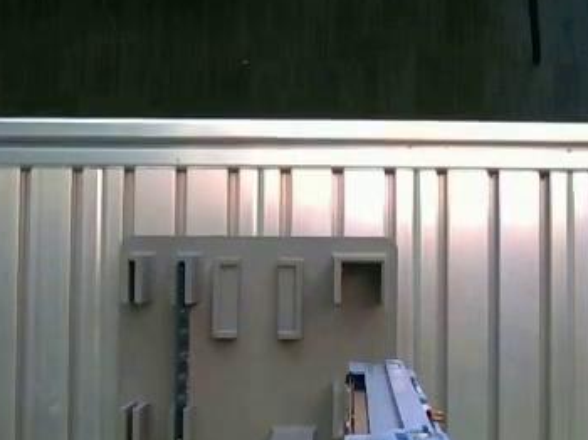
Given pixel (130,5) and pixel (4,146), the farther one from the lens is pixel (130,5).
The camera is separated from the grey fixture plate at pixel (257,382) by 492 mm.
The depth of pixel (288,271) is 490 mm.
